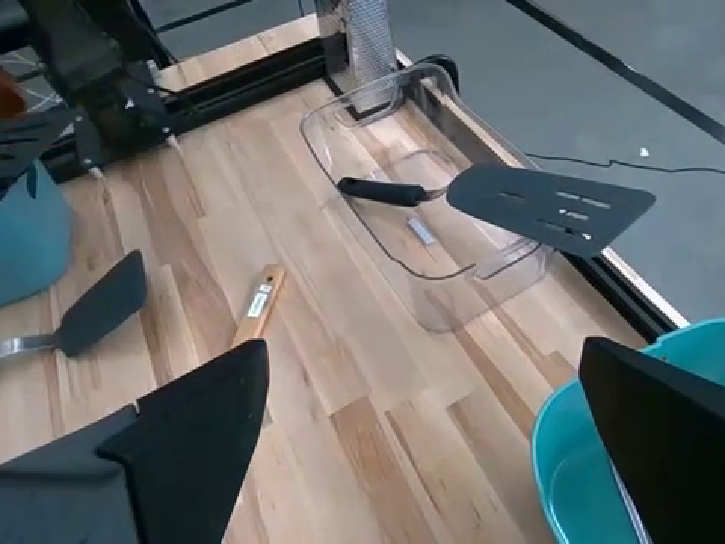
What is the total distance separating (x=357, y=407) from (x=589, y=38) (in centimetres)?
238.0

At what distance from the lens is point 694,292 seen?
135.1 centimetres

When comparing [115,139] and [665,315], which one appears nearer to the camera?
[665,315]

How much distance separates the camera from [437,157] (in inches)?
23.53

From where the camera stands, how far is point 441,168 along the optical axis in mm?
586

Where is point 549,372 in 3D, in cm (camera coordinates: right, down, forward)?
(16.3, 8.7, 41.8)

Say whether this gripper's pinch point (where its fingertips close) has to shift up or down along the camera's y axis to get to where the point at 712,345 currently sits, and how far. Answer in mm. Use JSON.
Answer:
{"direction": "down", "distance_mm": 30}

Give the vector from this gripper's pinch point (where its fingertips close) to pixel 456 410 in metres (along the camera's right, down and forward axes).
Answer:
(0.065, 0.099, 0.305)

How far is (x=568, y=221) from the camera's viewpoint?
36.9cm

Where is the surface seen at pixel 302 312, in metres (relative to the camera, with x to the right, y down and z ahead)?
(-0.059, 0.040, 0.496)

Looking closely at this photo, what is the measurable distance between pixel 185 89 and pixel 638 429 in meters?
0.794

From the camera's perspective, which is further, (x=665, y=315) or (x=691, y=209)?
(x=691, y=209)

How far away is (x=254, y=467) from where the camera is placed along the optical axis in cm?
41.2

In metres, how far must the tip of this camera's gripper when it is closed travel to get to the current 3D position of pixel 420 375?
0.339

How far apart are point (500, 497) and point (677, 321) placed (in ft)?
0.699

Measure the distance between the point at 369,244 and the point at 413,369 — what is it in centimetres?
15.5

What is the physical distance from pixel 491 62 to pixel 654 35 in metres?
0.746

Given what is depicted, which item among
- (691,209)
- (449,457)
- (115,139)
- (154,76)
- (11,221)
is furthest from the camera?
(691,209)

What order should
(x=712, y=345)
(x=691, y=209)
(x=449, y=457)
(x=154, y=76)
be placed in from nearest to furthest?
1. (x=712, y=345)
2. (x=449, y=457)
3. (x=154, y=76)
4. (x=691, y=209)

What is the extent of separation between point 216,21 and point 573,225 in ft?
9.706

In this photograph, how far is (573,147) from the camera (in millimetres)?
1787

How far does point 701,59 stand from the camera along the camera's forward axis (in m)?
1.980

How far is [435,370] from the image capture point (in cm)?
43.7

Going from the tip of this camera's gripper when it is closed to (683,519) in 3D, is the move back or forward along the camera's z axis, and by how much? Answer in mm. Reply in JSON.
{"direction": "back", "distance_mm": 34}

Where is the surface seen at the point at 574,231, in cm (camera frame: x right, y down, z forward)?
(16.0, -3.0, 36.1)

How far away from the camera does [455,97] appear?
62.3 centimetres

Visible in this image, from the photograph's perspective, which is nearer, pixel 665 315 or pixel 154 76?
pixel 665 315
